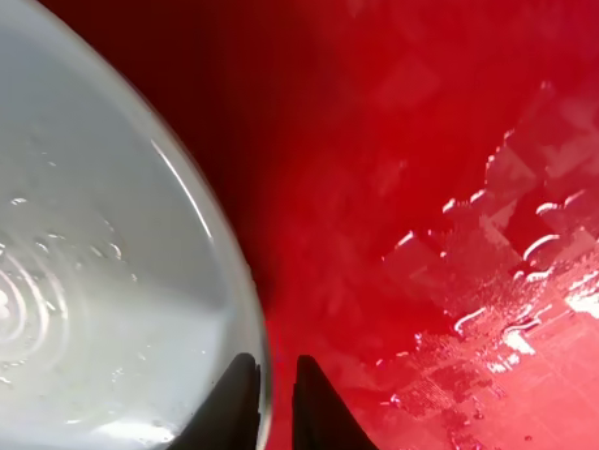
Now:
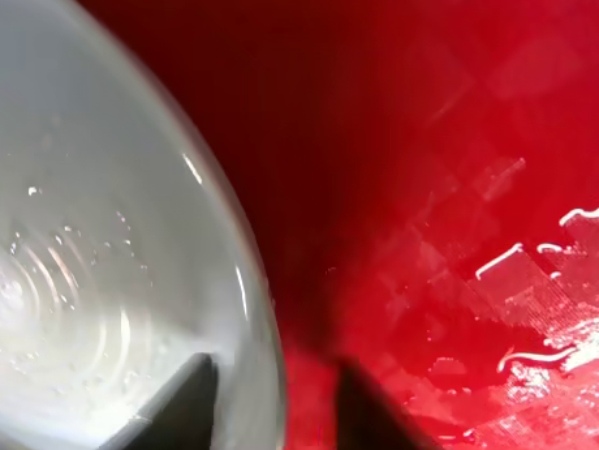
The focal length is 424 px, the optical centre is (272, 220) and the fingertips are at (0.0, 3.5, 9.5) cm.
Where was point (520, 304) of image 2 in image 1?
[419, 281]
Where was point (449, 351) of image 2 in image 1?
[368, 328]
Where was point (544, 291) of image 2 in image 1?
[437, 268]
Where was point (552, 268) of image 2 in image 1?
[440, 248]
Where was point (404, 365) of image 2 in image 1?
[334, 345]
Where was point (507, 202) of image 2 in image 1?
[398, 196]
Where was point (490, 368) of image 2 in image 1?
[403, 338]
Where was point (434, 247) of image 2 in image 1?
[345, 237]
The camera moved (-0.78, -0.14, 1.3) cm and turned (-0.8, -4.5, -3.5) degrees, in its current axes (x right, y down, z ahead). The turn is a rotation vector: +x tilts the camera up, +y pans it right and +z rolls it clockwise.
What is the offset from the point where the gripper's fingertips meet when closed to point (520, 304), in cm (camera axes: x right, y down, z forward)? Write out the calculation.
In image 1: (419, 281)
Lens distortion: small
Corrected for the turn = (419, 281) rotated by (0.8, 4.5, 3.5) degrees = (453, 287)
Shift in x = 453 - 520 = -67 px
Pixels from centre = 453 - 272 = 181 px
Depth = (focal length × move right - pixels from centre × move ahead) / shift = (424 × (-0.78) - 181 × 1.3) / (-67) = (-330.72 - 235.3) / (-67) = -566.02 / (-67) = 8.4 cm
Right of the camera = (x - centre x) × depth / focal length = (520 - 272) × 8.4 / 424 = 4.9 cm
Down from the camera = (y - centre y) × depth / focal length = (304 - 220) × 8.4 / 424 = 1.7 cm
From the fingertips = (right, down, depth) - fingertips = (4.9, 1.7, 8.4) - (0.0, 3.5, 9.5) = (4.9, -1.8, -1.1) cm
Between the fingers? no
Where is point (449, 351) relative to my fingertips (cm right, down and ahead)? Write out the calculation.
In image 1: (368, 328)
Lens distortion: small
Corrected for the turn = (368, 328) rotated by (0.8, 4.5, 3.5) degrees = (396, 331)
Shift in x = 396 - 449 = -53 px
Pixels from centre = 396 - 272 = 124 px
Depth = (focal length × move right - pixels from centre × move ahead) / shift = (424 × (-0.78) - 124 × 1.3) / (-53) = (-330.72 - 161.2) / (-53) = -491.92 / (-53) = 9.3 cm
Right of the camera = (x - centre x) × depth / focal length = (449 - 272) × 9.3 / 424 = 3.9 cm
Down from the camera = (y - centre y) × depth / focal length = (351 - 220) × 9.3 / 424 = 2.9 cm
From the fingertips = (right, down, depth) - fingertips = (3.9, 2.9, 9.3) - (0.0, 3.5, 9.5) = (3.9, -0.6, -0.2) cm
Between the fingers? maybe
